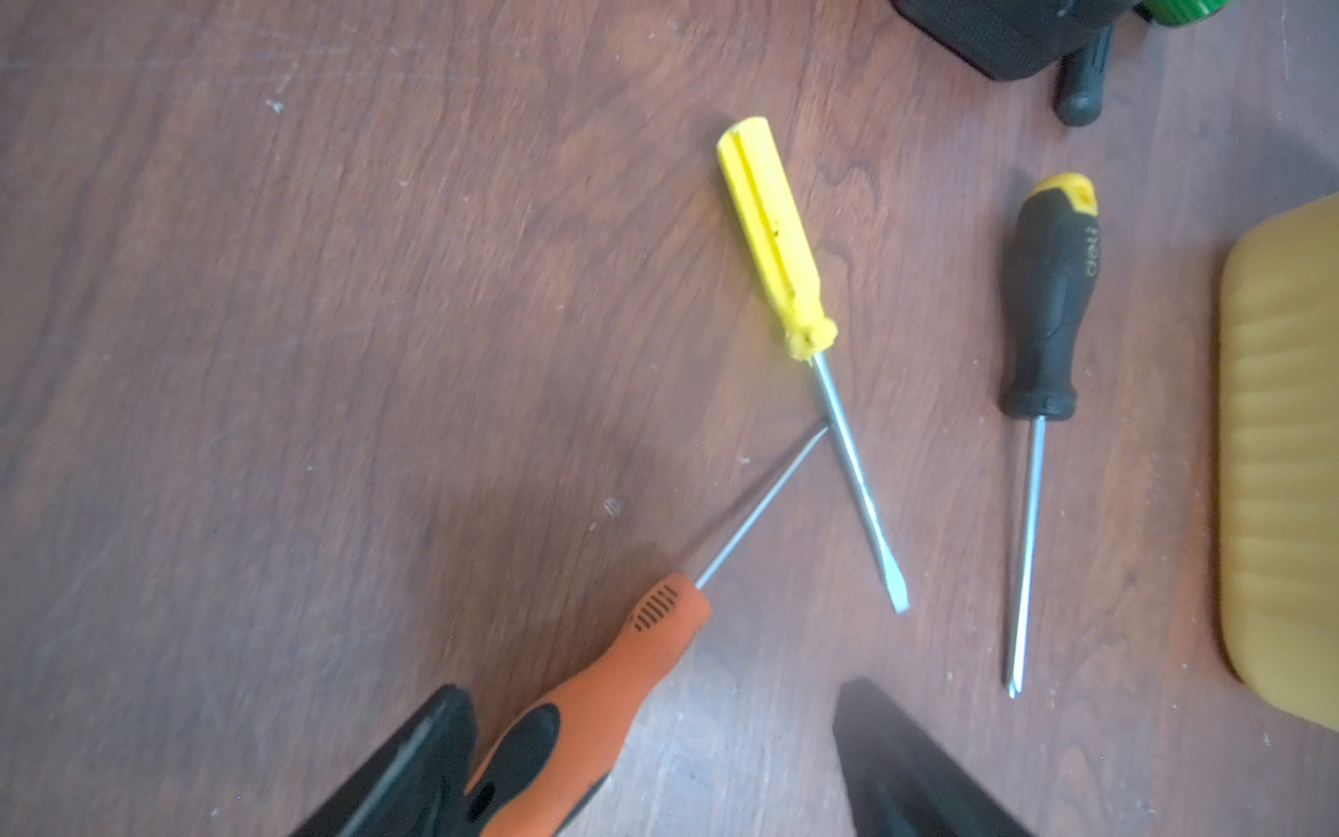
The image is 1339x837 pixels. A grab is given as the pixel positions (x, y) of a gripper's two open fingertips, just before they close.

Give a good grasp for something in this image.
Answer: [[763, 378], [843, 337]]

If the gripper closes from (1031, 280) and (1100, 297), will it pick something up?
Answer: No

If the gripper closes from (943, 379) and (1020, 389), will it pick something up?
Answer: No

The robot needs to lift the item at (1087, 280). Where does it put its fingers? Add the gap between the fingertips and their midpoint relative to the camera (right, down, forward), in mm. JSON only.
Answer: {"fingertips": [[965, 249], [1084, 356]], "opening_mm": 74, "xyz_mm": [148, -46, 188]}

